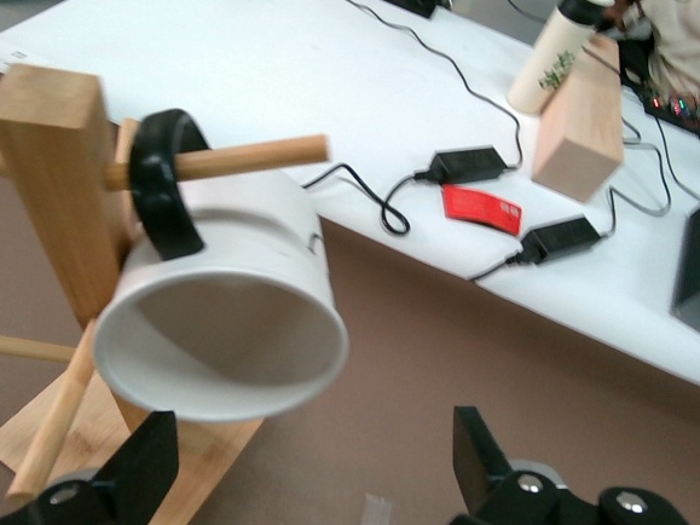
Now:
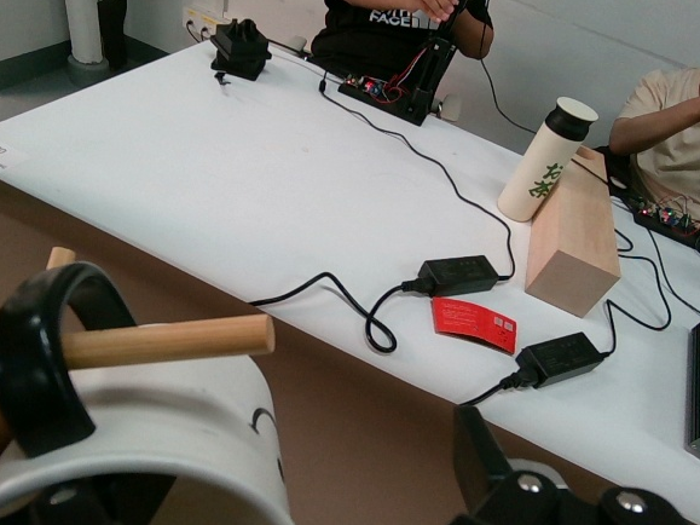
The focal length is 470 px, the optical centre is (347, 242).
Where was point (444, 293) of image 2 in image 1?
[454, 182]
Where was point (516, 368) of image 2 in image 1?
[521, 249]
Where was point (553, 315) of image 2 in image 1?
[557, 201]
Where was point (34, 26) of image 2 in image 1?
out of view
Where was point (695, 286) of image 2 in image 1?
[698, 173]
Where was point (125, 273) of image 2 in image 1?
hidden
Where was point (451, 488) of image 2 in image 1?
[459, 345]
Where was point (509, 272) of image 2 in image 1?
[517, 162]
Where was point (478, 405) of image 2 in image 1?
[484, 280]
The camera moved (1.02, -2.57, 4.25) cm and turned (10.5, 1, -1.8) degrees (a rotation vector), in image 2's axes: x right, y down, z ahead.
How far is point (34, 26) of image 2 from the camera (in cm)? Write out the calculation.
In image 1: out of view, so can't triangulate
Depth by eye ~ 171.3 cm
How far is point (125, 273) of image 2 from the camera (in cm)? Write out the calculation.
In image 1: hidden, so can't triangulate
Depth by eye ~ 51.8 cm
